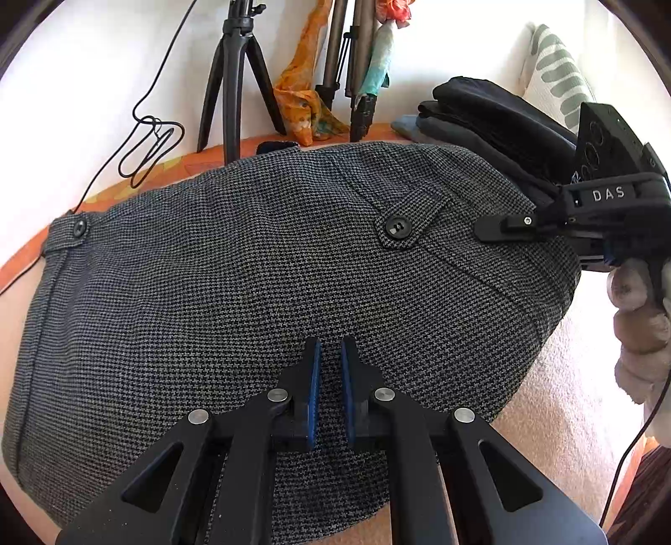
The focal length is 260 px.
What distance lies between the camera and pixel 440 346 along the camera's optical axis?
0.391 ft

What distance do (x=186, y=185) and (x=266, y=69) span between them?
0.583 ft

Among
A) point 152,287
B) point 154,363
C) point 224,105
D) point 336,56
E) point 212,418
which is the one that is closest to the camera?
point 212,418

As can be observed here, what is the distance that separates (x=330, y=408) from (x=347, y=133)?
325 mm

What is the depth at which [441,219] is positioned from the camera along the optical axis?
16.4 cm

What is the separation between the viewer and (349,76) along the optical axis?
0.240m

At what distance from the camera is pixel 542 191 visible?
0.669 feet

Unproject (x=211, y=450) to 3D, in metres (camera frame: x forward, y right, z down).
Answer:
(0.057, -0.034, 0.050)

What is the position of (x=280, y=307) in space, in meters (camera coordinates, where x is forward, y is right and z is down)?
(0.129, -0.025, 0.015)

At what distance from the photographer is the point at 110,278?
0.412ft

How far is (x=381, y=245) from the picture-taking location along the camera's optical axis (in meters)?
0.155

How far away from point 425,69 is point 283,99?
11.08 inches

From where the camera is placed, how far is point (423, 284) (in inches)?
5.53

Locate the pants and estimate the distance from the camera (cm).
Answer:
[260, 268], 13.8 cm

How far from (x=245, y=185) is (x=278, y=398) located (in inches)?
5.51

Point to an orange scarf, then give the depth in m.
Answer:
(301,104), 0.243 m

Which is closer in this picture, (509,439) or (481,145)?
(509,439)

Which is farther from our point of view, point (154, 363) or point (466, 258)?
point (466, 258)

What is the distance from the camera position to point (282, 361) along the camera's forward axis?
0.378ft

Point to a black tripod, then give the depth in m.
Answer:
(235, 75), 0.177 m
